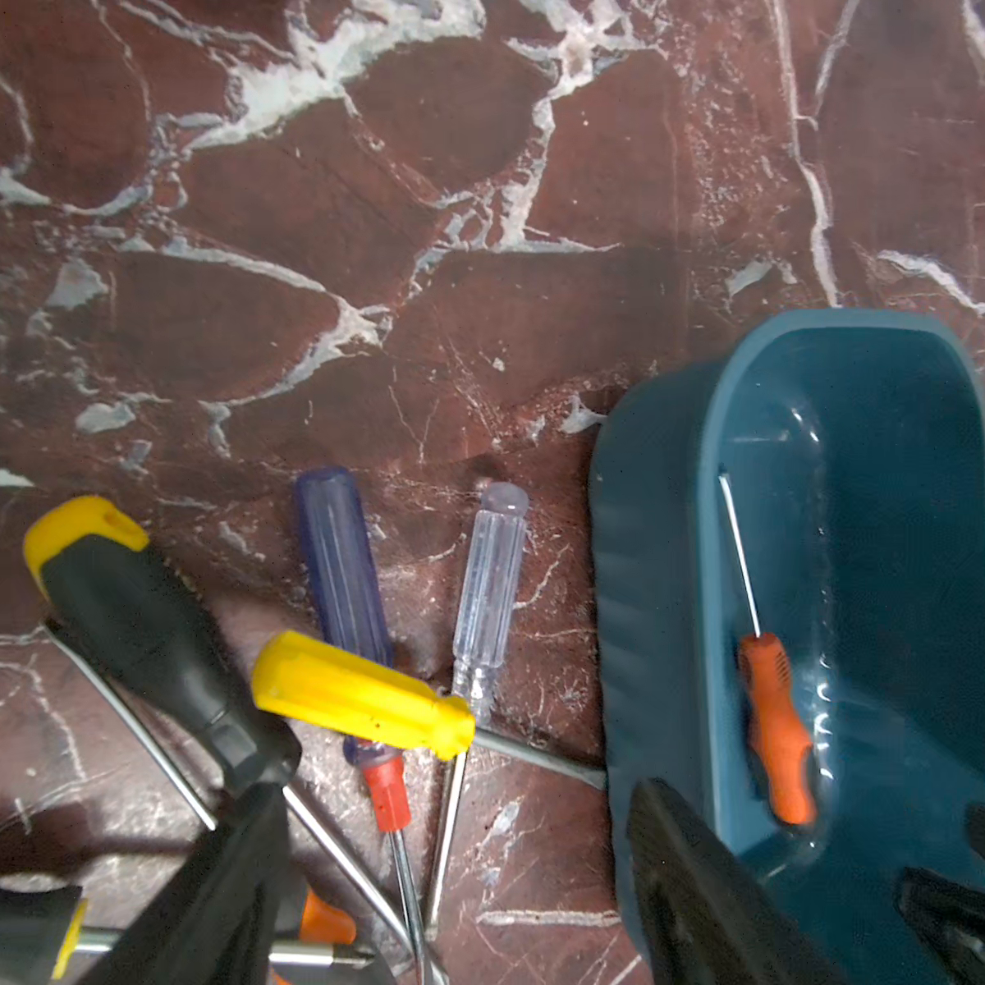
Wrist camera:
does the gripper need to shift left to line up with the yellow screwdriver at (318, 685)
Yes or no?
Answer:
yes
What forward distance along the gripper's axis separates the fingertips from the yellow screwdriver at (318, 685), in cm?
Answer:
That'd be 3.6 centimeters.
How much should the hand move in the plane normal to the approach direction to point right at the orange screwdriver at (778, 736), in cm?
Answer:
Go 13.7 centimeters to the right and 10.5 centimeters down.
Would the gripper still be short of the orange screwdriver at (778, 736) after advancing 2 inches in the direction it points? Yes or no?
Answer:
yes
